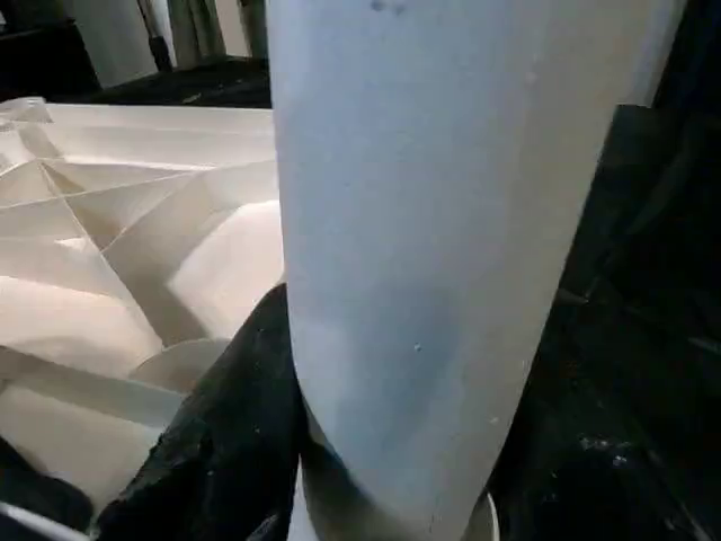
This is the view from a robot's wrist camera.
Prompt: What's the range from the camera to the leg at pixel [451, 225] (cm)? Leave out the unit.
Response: 4.9

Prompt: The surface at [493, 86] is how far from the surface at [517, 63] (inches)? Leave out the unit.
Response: 0.1

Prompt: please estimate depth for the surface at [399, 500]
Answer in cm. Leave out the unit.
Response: 6.8

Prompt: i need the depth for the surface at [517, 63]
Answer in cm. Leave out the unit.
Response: 4.2

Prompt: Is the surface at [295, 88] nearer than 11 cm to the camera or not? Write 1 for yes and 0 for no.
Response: 1

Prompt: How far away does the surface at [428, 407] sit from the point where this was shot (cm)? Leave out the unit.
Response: 6.0

